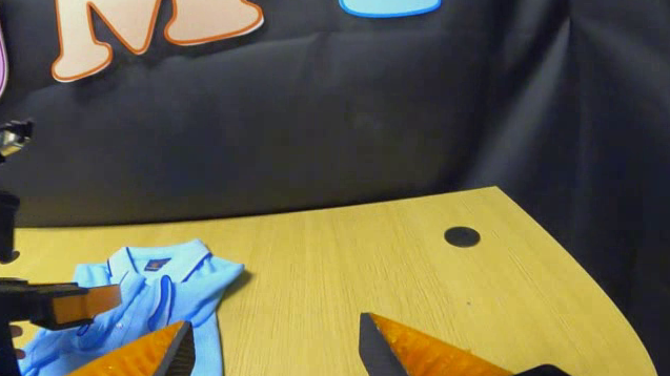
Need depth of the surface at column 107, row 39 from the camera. 38.4 cm.
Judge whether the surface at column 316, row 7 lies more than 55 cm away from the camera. No.
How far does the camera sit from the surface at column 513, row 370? 25.1 cm.
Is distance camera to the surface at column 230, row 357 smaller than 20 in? Yes.
